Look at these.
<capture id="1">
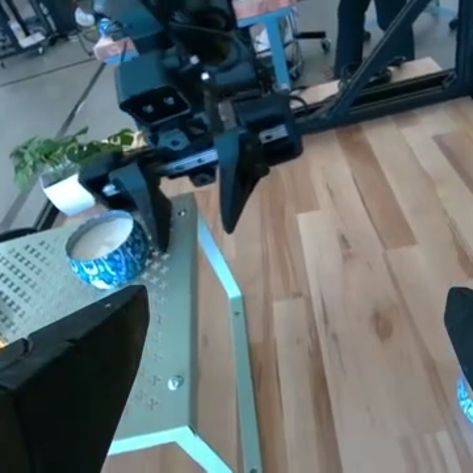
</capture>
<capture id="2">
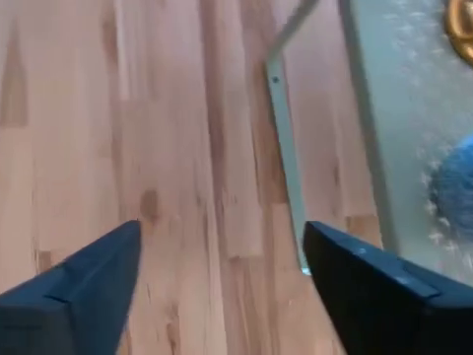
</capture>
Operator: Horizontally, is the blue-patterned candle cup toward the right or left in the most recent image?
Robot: right
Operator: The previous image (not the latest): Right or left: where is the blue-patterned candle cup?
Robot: left
